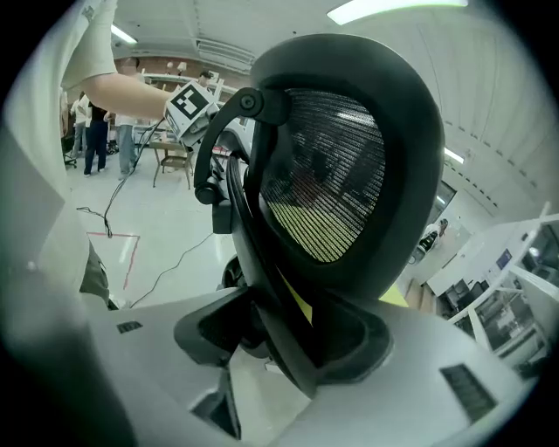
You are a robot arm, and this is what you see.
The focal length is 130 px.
The estimated depth of pixel column 188, row 285 from the camera is 33.6 inches.
In camera coordinates, pixel column 221, row 143 has a depth of 10.1 inches.
Pixel column 190, row 272 has a depth from the camera of 37.1 inches.
In the depth comparison of pixel column 166, row 145 and pixel column 169, row 257, the closer one is pixel column 169, row 257.
